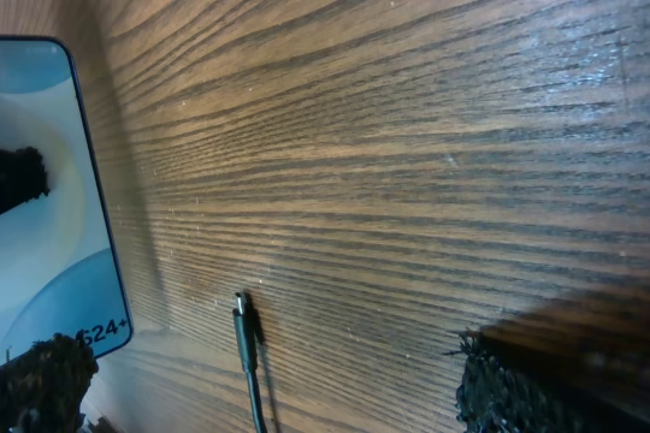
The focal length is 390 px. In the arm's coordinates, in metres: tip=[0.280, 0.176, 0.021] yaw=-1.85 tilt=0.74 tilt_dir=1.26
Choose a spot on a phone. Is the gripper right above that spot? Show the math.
Phone: pixel (22, 280)
Spot straight below the gripper: (364, 293)
Error right in the image ≈ -0.137 m
Error up in the image ≈ -0.028 m (measured parallel to the ground, though from here the point appears above the landing spot)
Image right, in the arm's axes = (cos(yaw), sin(yaw)) = (cos(-1.85), sin(-1.85)) = (-0.276, -0.961)
Image up, in the arm's axes = (-sin(yaw), cos(yaw)) = (0.961, -0.276)
Move = error right × image right + error up × image up = -0.137 × (-0.276, -0.961) + (-0.028) × (0.961, -0.276) = (0.011, 0.139) m
Target = tip + move = (0.280, 0.176) + (0.011, 0.139) = (0.291, 0.315) m
Length of the move = √(0.011² + 0.139²) = 0.139 m
Lined up (within 0.02 m)? 0.139 ≥ 0.02, so no
